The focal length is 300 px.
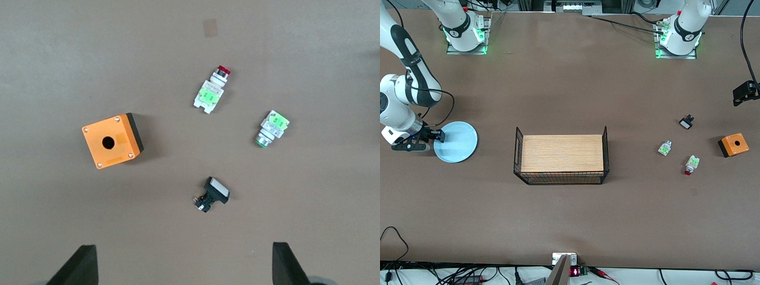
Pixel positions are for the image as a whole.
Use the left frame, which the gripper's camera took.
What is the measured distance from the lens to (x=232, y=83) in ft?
1.73

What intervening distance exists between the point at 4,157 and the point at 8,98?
11.7 centimetres

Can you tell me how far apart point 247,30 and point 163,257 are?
46.5cm

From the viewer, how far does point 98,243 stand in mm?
612

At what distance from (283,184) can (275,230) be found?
96 mm

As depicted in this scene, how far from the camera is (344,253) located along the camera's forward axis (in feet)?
1.86

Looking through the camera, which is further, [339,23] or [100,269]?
[100,269]

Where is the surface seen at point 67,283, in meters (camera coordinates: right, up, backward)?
(-0.049, -0.057, -0.122)

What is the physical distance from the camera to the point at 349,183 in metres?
0.54

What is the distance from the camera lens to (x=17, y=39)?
1.800 feet

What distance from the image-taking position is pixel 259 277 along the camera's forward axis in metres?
0.59

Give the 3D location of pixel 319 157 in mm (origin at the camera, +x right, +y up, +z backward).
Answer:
(241, -28, -537)

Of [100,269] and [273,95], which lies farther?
[100,269]

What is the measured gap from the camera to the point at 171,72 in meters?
0.53

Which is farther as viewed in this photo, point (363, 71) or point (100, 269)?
point (100, 269)

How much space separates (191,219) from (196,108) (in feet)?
0.71

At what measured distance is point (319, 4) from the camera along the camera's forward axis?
489 millimetres
